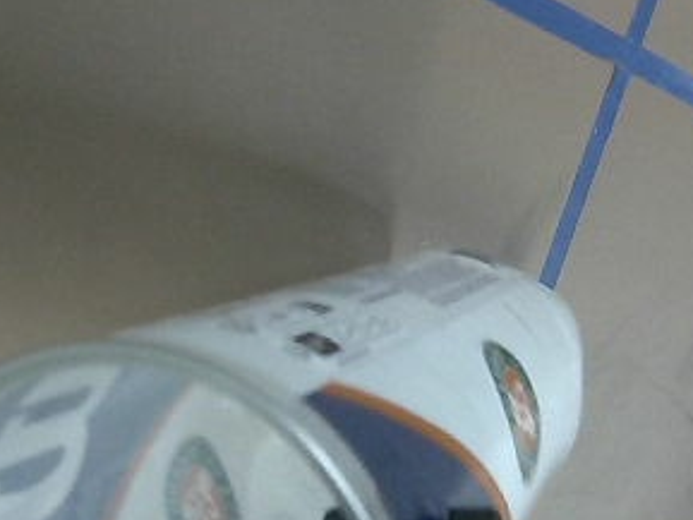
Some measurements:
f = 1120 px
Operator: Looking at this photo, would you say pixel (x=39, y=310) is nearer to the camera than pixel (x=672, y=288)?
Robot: Yes.
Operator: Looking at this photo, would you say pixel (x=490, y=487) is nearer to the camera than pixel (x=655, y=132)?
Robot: Yes.
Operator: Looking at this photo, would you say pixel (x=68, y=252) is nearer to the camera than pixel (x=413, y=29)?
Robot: Yes.
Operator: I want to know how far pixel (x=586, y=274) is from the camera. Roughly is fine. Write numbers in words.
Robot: Forty-one centimetres.
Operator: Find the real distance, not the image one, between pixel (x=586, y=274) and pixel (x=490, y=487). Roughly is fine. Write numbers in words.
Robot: Twenty-four centimetres.
